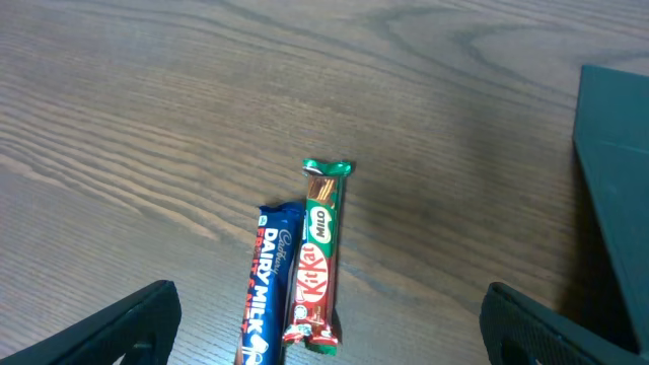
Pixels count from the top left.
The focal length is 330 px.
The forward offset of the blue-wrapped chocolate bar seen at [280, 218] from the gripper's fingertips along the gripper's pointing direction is 14 cm.
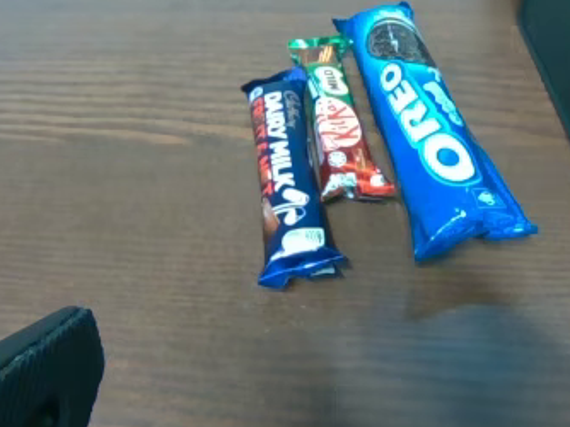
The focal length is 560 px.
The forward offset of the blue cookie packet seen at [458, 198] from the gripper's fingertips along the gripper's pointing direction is 15 cm.
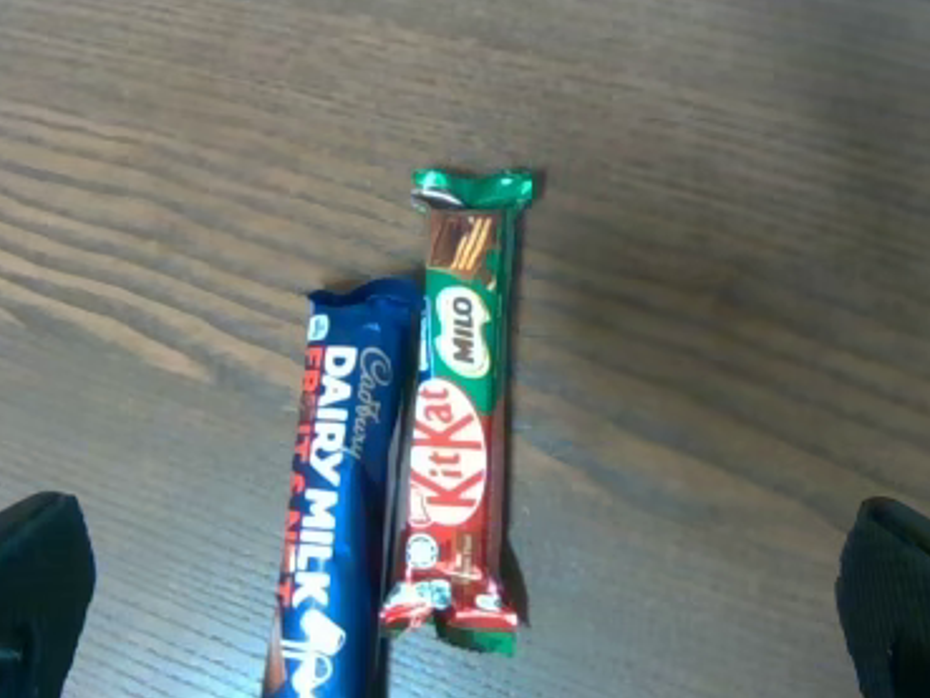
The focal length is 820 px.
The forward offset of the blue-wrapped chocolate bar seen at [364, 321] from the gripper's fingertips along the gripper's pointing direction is 14 cm.
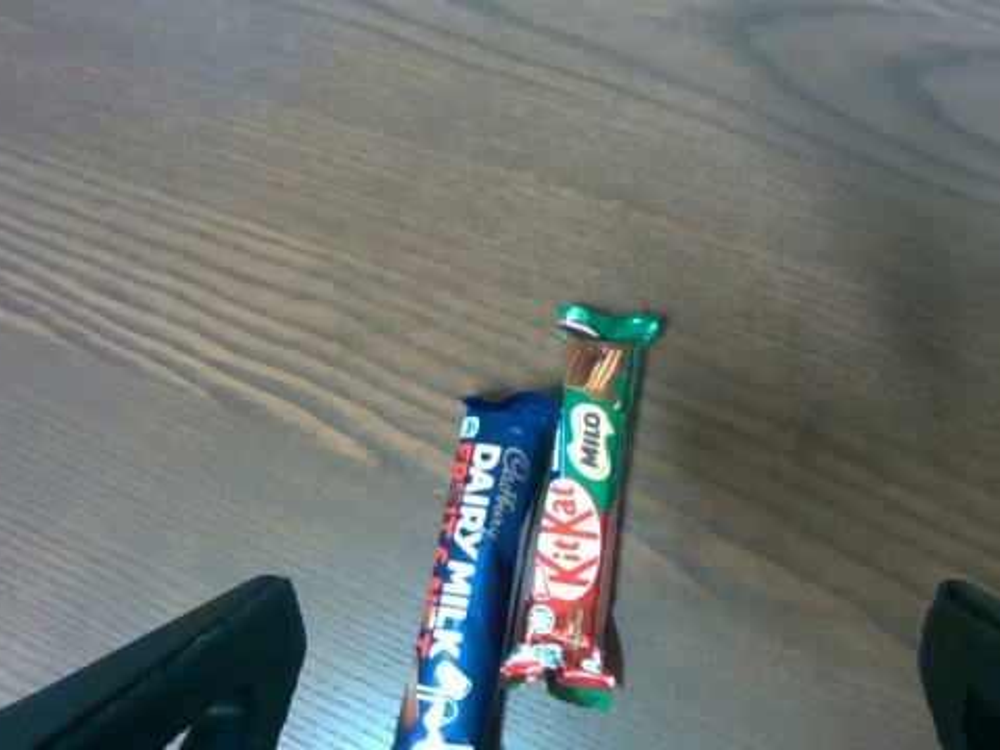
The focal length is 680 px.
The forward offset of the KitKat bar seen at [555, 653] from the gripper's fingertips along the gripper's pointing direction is 9 cm.
